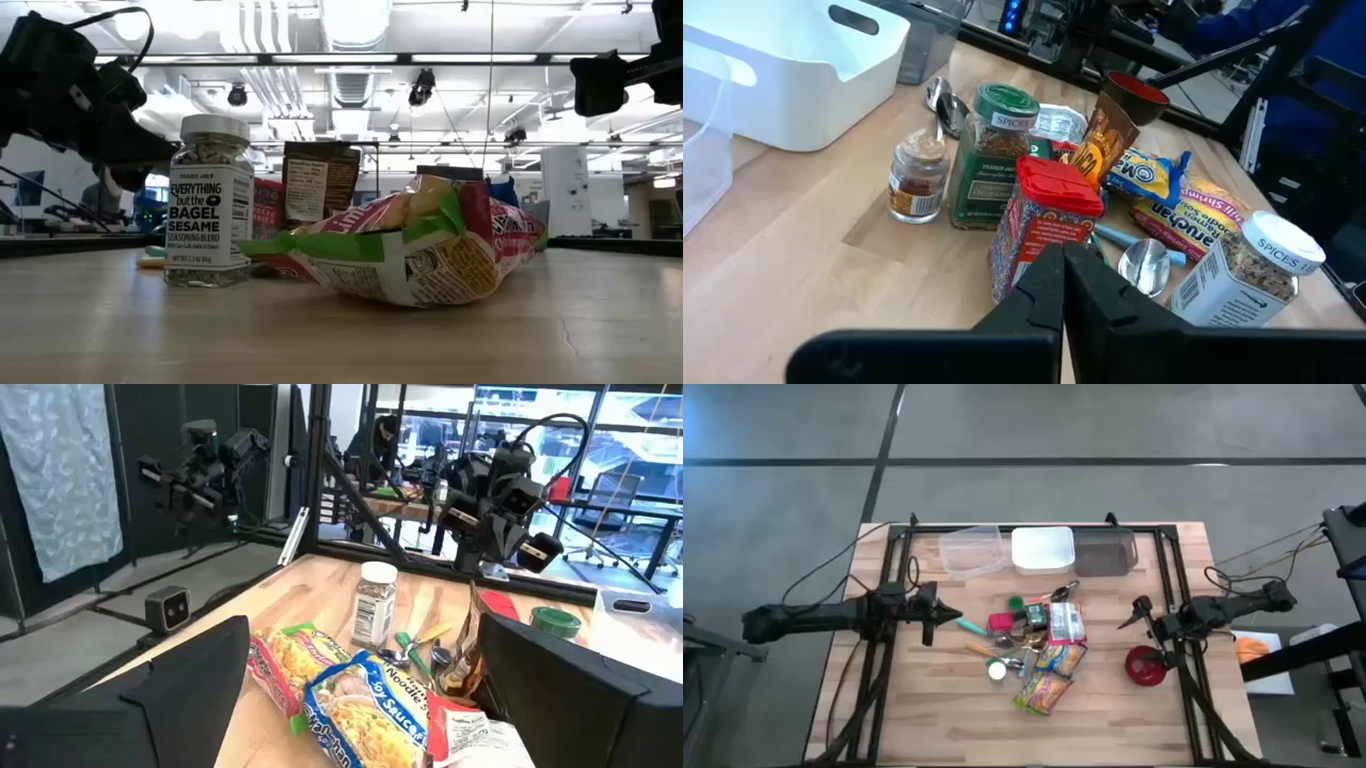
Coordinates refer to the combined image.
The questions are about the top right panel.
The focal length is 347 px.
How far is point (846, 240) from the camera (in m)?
0.228
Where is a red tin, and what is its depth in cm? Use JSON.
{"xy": [1046, 213], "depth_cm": 18.1}
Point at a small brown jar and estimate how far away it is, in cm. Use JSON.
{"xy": [919, 175], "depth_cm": 23.3}
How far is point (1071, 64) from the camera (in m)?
0.670
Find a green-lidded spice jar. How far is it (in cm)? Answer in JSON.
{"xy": [993, 155], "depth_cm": 23.0}
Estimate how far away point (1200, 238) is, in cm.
32.0
